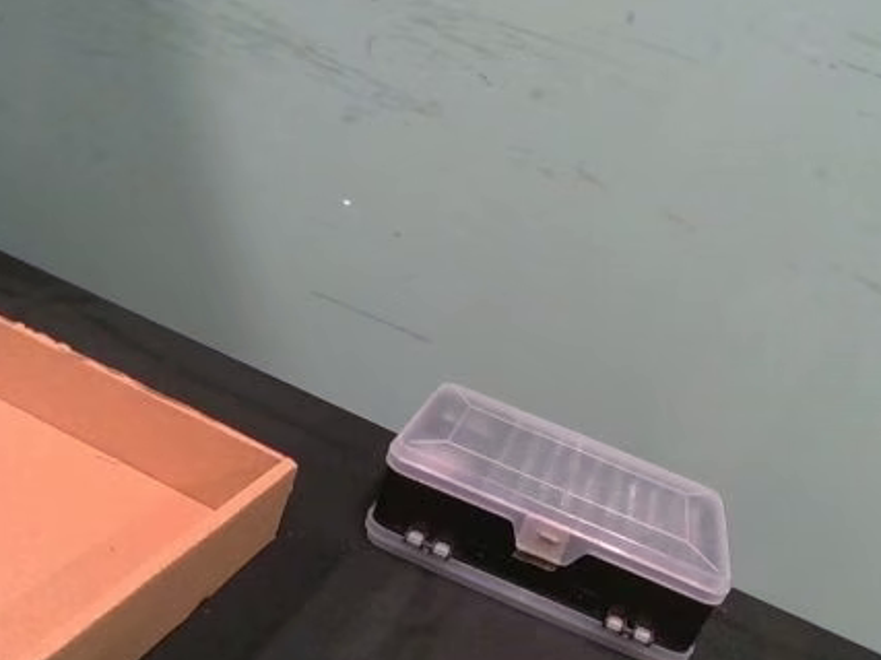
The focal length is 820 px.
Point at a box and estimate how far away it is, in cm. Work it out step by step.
Position in the image: (605, 545)
Edges: (389, 454), (725, 595)
Apparent size = √((725 − 389)² + (595 − 454)²) = 364 px
True size ≈ 15.3 cm
Distance from the camera = focal length × true size / apparent size = 820 × 15.3 / 364 = 34.5 cm
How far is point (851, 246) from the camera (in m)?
0.588
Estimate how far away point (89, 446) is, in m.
0.362
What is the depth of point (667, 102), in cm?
59.7
